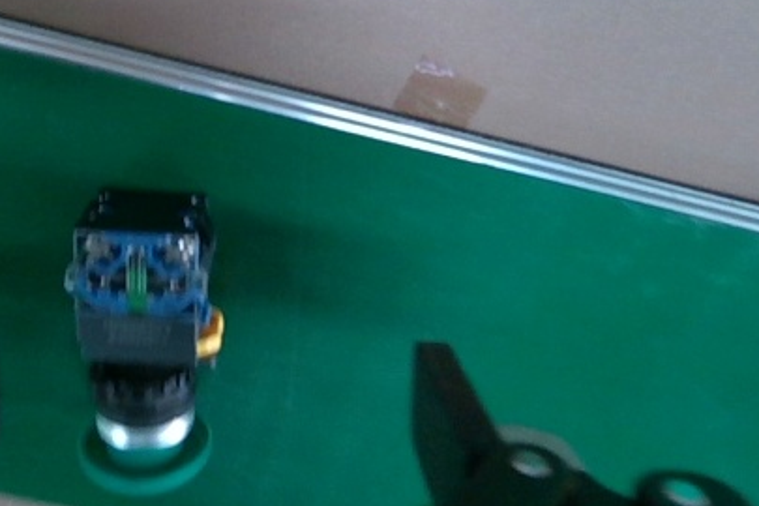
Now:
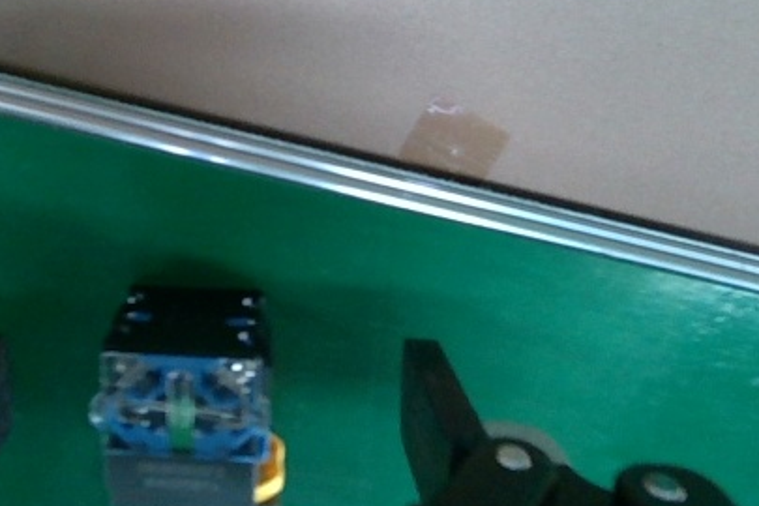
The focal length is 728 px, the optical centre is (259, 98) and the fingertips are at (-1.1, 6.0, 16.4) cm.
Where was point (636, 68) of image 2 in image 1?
[596, 34]
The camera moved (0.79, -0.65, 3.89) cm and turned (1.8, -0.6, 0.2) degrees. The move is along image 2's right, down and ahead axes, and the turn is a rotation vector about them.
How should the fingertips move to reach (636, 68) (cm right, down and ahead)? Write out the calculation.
In image 1: (596, 34)
Lens distortion: small
Corrected for the turn = (596, 34) rotated by (-1.8, 0.6, -0.2) degrees = (604, 56)
Shift in x = 604 - 636 = -32 px
Pixels from centre = 604 - 259 = 345 px
Depth = (focal length · move right - pixels from centre · move ahead) / shift = (728 · 0.79 - 345 · 3.89) / (-32) = (575.12 - 1342.05) / (-32) = -766.93 / (-32) = 24.0 cm
Right of the camera = (x - centre x) · depth / focal length = (636 - 259) · 24.0 / 728 = 12.4 cm
Down from the camera = (y - centre y) · depth / focal length = (68 - 98) · 24.0 / 728 = -1.0 cm
Offset = (right, down, depth) - fingertips = (12.4, -1.0, 24.0) - (-1.1, 6.0, 16.4) = (13.5, -7.0, 7.6) cm
Is that point where the fingertips would close? no
